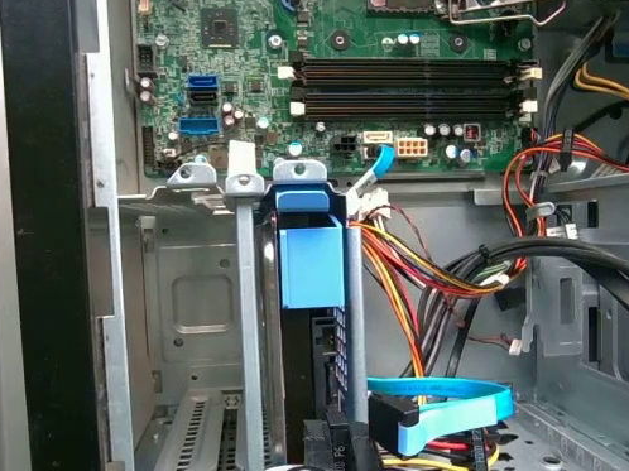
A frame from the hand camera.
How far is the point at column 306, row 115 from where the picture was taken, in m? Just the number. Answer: 0.304
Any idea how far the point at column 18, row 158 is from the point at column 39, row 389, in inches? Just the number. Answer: 2.6
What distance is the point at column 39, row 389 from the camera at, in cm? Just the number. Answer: 13.7
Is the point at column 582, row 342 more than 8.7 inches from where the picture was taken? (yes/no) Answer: Yes
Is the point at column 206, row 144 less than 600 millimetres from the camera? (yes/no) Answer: Yes
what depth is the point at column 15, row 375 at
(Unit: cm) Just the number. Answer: 30.5
